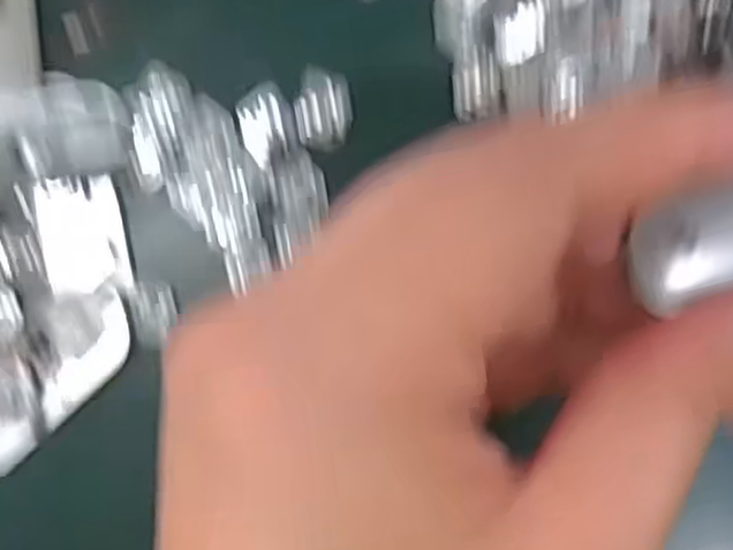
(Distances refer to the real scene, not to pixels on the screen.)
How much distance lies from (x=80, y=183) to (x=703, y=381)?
0.130 metres

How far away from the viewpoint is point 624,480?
113 mm

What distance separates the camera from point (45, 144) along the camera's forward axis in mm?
185

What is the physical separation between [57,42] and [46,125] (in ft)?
0.061

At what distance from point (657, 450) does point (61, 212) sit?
129 mm

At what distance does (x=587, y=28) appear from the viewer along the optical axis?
183 mm

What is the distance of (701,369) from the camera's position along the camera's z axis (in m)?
0.118

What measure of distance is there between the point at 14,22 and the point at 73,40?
1.2 centimetres

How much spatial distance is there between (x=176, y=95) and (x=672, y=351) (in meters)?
0.115

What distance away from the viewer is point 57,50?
18.8 cm

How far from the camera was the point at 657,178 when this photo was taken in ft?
0.370

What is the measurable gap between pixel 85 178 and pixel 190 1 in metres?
0.044

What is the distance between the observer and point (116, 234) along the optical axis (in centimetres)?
18.7

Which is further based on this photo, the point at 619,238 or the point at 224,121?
the point at 224,121

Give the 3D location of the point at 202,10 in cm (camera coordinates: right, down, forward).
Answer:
(-3.6, -5.7, 18.8)

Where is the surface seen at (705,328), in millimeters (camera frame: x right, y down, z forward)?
(45, 7, 118)

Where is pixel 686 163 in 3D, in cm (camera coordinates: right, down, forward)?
(4.0, -1.4, 11.1)

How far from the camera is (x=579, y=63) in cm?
18.5

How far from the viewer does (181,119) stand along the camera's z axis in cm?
18.4

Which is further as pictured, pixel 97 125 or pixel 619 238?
pixel 97 125
